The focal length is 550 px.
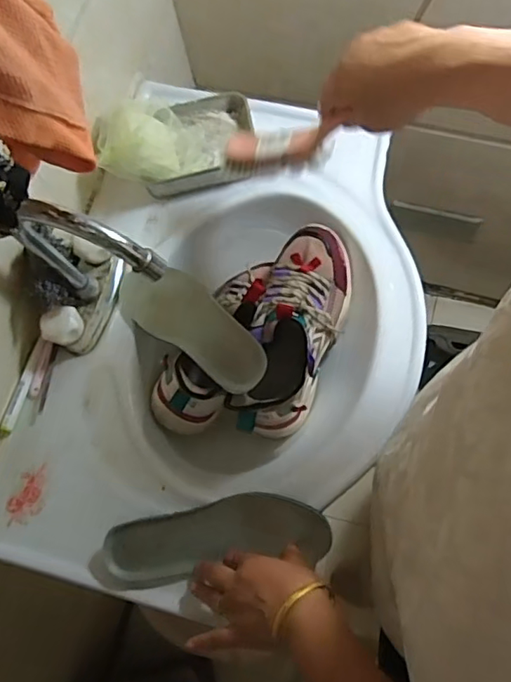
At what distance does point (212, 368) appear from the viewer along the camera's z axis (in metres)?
0.563

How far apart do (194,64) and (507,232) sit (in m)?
0.618

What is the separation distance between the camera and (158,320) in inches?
23.58

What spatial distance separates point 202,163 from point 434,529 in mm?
549

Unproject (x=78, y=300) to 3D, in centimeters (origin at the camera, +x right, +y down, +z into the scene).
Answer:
(-19.0, -4.1, 61.5)

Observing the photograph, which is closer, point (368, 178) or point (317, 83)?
point (368, 178)

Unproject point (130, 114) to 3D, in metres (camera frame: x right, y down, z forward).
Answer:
(-0.135, -0.248, 0.637)

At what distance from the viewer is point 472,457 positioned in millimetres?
239

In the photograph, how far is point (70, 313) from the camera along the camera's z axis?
1.986 feet

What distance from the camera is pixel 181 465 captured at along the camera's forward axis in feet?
1.987

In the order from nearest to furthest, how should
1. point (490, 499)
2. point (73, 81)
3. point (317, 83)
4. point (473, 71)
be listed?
point (490, 499) < point (473, 71) < point (73, 81) < point (317, 83)

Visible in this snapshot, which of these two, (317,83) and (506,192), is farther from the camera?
(506,192)

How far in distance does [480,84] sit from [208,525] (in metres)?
0.439

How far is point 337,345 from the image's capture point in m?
0.638

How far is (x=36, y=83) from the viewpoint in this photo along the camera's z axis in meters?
0.347

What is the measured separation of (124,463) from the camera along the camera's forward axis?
1.950 feet

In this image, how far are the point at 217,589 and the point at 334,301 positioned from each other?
0.320m

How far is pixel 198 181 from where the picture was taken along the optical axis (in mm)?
679

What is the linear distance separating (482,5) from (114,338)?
579mm

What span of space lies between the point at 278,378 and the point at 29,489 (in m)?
0.292

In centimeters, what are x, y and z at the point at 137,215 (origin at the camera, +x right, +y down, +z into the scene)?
(-14.2, -15.0, 69.7)

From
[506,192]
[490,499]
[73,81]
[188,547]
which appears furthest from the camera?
[506,192]

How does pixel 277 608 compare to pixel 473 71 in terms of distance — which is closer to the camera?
pixel 473 71
